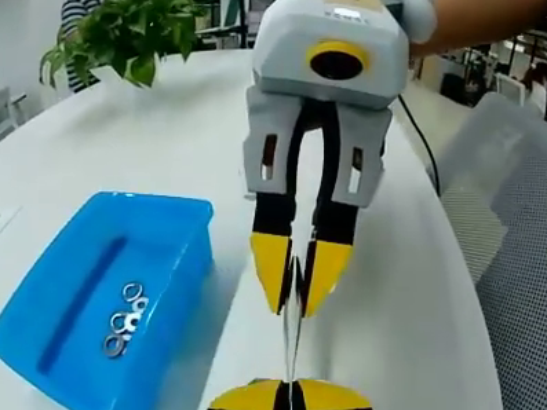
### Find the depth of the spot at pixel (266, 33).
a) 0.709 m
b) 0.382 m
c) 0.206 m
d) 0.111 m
d

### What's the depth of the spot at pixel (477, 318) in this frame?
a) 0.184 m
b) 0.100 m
a

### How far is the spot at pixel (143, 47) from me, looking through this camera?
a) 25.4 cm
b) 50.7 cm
b

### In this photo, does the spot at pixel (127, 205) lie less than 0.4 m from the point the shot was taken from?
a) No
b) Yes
b

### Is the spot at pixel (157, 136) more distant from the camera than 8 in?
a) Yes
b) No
a

